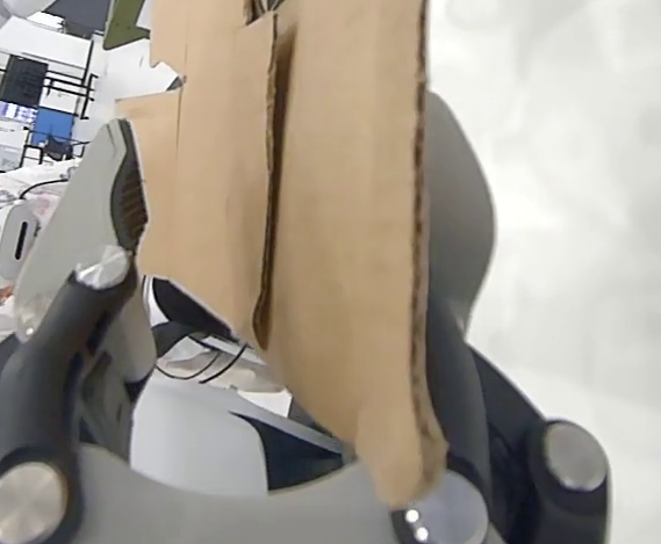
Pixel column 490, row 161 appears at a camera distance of 0.374 metres.
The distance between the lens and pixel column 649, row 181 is 0.280 metres.
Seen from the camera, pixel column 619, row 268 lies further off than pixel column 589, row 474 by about 0.217 metres.
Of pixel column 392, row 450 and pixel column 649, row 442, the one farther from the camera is pixel column 649, row 442.
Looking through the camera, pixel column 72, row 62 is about 4.383 metres away.
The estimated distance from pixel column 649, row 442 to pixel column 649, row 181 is 0.120 metres.
